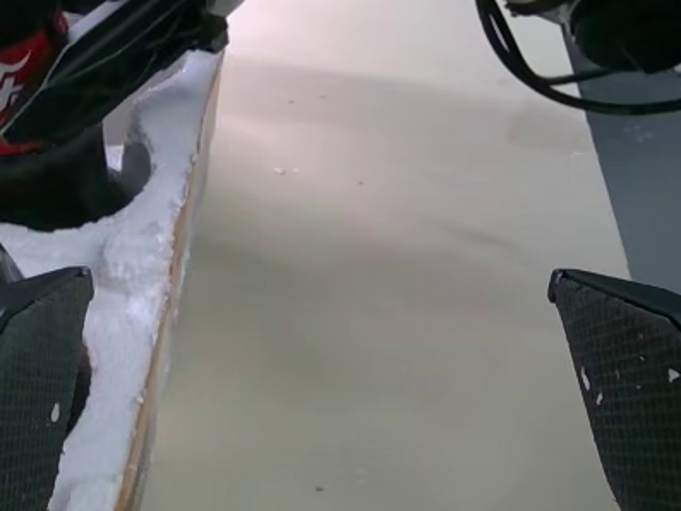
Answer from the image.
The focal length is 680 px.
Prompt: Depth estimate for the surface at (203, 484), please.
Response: Approximately 24.7 centimeters.

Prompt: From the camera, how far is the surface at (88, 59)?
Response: Approximately 18.7 centimeters.

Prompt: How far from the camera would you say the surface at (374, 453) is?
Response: Approximately 27.2 centimeters.

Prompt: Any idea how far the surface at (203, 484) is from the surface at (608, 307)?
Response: Approximately 19.2 centimeters.

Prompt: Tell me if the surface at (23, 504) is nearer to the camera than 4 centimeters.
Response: No.

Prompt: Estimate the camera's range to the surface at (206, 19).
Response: Approximately 22.8 centimeters.

